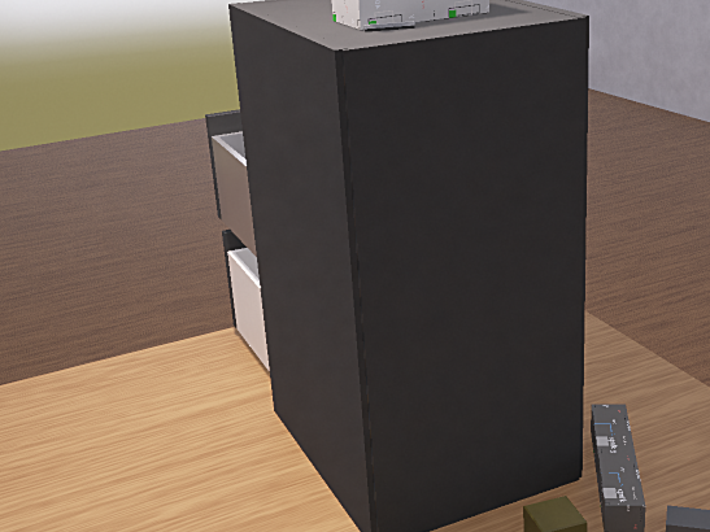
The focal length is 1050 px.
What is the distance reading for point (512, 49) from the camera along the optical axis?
0.95m

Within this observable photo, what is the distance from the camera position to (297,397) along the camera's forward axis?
1239 millimetres

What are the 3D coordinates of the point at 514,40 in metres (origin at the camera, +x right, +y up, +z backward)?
(0.146, 0.206, -0.950)

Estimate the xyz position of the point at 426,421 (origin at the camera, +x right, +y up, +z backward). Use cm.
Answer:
(7.2, -15.6, -105.7)

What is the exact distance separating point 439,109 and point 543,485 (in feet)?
1.50

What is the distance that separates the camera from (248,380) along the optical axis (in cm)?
144.3

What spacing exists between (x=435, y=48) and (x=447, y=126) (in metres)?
0.07

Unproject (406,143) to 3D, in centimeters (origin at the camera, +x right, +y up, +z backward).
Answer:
(4.7, 11.0, -94.2)

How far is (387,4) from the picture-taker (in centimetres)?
97.3

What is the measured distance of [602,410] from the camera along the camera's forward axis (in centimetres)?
122.7

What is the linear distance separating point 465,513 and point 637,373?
15.27 inches

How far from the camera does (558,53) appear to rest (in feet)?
3.19

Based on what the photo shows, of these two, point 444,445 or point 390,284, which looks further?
point 444,445

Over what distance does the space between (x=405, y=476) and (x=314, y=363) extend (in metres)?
0.16

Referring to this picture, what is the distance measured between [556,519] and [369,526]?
7.55 inches

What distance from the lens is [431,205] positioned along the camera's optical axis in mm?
974

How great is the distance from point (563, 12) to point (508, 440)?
1.463 feet

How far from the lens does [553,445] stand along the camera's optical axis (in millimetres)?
1137

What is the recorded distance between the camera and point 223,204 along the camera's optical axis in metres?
1.48
